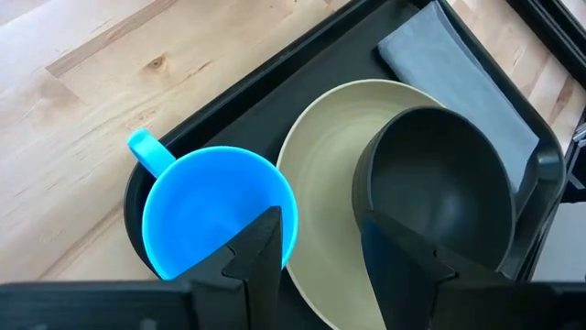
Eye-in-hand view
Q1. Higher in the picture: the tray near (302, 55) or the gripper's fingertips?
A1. The tray near (302, 55).

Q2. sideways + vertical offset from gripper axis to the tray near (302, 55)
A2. 0.3 centimeters to the left / 6.1 centimeters up.

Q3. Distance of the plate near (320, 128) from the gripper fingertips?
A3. About 19.2 centimeters.

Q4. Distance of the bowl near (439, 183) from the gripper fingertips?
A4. About 26.8 centimeters.

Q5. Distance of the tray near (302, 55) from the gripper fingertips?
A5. About 25.1 centimeters.

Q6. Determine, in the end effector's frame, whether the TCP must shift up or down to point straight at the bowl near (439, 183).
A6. Down.

